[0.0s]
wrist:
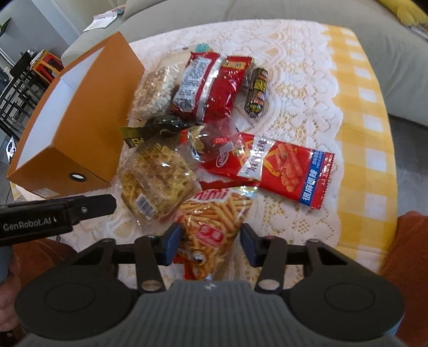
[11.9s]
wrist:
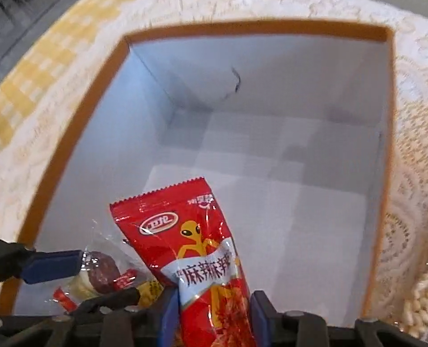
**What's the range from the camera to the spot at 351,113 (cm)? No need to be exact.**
26 centimetres.

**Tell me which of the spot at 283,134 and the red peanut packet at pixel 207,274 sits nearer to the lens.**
The red peanut packet at pixel 207,274.

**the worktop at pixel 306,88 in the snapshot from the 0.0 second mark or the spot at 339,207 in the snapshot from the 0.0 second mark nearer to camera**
The spot at 339,207 in the snapshot from the 0.0 second mark.

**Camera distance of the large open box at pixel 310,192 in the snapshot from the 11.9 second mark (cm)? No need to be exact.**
26 centimetres.

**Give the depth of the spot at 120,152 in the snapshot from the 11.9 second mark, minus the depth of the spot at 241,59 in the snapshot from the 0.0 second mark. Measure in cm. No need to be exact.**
5 centimetres.

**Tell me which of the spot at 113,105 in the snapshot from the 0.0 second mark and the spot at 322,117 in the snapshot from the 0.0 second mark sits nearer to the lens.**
The spot at 322,117 in the snapshot from the 0.0 second mark.

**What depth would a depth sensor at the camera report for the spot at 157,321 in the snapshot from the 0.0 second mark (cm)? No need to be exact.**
4 centimetres.

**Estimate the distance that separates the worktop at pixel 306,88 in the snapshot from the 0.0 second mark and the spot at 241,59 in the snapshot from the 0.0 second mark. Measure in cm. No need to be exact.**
10 centimetres.

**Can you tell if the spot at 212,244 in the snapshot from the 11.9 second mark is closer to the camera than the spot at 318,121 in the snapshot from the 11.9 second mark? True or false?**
True.

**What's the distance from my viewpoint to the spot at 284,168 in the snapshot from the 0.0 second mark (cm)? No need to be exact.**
19 centimetres.

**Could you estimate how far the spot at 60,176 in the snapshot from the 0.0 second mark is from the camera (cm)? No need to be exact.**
23 centimetres.

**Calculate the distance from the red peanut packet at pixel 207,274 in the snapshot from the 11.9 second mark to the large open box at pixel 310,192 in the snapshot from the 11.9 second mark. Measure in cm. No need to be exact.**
15 centimetres.

